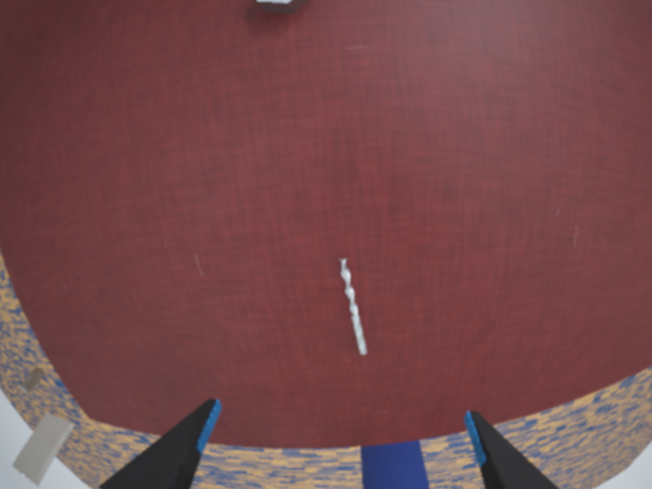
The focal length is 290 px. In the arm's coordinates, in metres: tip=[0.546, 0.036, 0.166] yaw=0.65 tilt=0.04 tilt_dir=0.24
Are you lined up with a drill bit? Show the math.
Drill bit: pixel (353, 308)
Going straight down, the gripper lands at: (342, 322)
Error right in the image ≈ 0.005 m
Error up in the image ≈ 0.012 m
Image right, in the arm's axes = (cos(yaw), sin(yaw)) = (cos(0.65), sin(0.65)) = (0.796, 0.605)
Image up, in the arm's axes = (-sin(yaw), cos(yaw)) = (-0.605, 0.796)
Move = error right × image right + error up × image up = 0.005 × (0.796, 0.605) + 0.012 × (-0.605, 0.796) = (-0.003, 0.013) m
Goal = tip + move = (0.546, 0.036) + (-0.003, 0.013) = (0.543, 0.049) m
Length of the move = √((-0.003)² + 0.013²) = 0.013 m
Lined up (within 0.02 m)? 0.013 < 0.02, so yes
